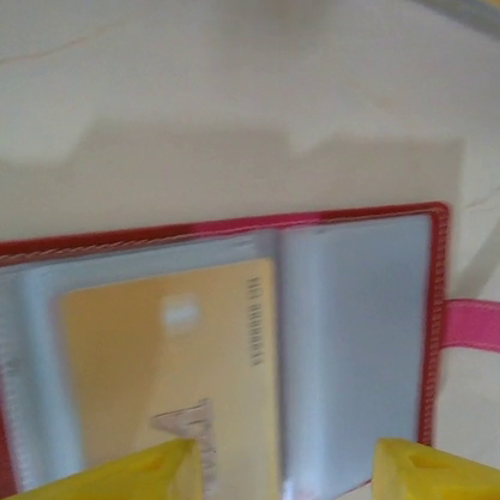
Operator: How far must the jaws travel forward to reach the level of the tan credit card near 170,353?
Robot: The tan credit card near 170,353 is 3 cm ahead.
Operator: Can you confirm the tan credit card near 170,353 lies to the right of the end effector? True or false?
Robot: false
